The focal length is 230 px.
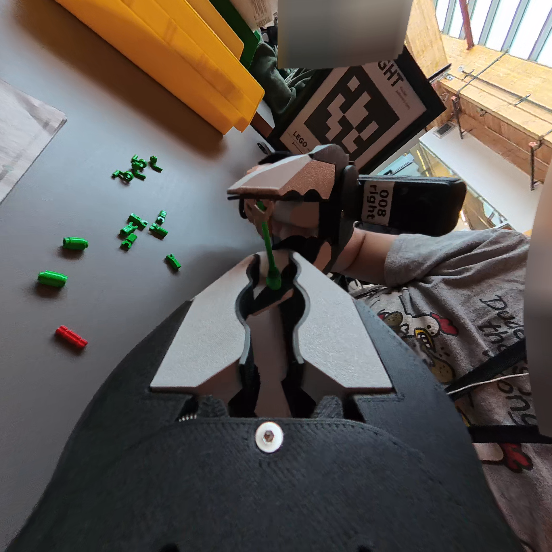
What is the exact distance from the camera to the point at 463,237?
1.125 ft

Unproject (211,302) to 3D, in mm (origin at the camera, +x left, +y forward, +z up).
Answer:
(26, 94, -11)

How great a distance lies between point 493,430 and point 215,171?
45.0 centimetres

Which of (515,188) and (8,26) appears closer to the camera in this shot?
(8,26)

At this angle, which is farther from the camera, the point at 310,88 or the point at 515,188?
the point at 515,188

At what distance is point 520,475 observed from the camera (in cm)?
22.2

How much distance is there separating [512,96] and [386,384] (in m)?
7.032

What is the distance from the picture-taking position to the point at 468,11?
4.740m

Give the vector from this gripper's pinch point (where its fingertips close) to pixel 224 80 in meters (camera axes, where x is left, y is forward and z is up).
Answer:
(0.077, 0.199, 0.282)

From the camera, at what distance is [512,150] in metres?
4.728

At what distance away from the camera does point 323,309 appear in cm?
9.0

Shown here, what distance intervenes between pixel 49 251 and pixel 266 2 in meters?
0.720

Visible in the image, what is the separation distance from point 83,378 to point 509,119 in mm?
6654

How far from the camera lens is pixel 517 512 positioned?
0.215 meters

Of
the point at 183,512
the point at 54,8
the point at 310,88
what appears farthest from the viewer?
the point at 310,88

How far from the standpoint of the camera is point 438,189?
0.577 ft

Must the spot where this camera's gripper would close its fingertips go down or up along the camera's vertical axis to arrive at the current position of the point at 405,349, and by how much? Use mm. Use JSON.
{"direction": "down", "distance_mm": 38}

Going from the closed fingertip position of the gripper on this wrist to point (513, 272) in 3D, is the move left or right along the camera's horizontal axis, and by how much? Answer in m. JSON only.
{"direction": "right", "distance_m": 0.303}

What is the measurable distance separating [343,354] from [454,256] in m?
0.357

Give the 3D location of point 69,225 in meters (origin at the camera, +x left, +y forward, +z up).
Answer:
(0.139, 0.155, 0.034)

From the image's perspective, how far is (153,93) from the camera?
0.320 metres

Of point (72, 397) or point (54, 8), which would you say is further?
point (54, 8)

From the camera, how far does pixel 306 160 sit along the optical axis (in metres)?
0.142

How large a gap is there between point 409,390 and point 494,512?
24 mm

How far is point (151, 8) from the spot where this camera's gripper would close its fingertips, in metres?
0.363

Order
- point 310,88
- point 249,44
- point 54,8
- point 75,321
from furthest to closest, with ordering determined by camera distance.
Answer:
point 249,44
point 310,88
point 54,8
point 75,321

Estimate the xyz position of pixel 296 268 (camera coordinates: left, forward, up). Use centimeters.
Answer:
(-1.0, 11.8, 0.4)
